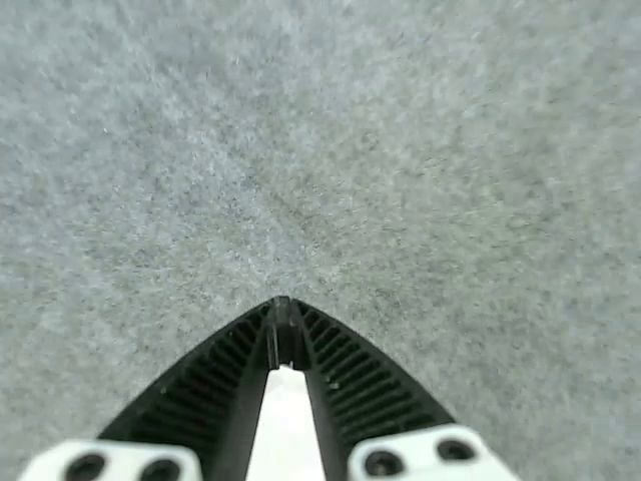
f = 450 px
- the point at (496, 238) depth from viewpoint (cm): 23
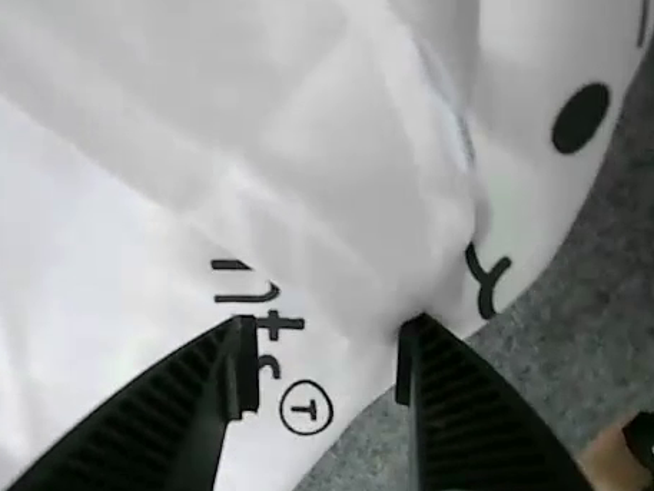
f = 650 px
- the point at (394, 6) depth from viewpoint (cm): 12
